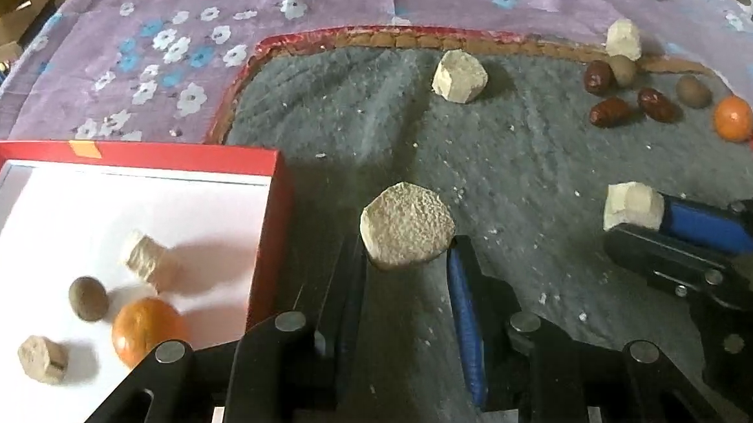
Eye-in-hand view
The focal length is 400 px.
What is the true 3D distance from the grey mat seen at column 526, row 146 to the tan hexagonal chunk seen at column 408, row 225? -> About 0.130 m apart.
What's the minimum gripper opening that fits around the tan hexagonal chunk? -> Close to 0.028 m.
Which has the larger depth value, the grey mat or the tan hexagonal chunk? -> That's the grey mat.
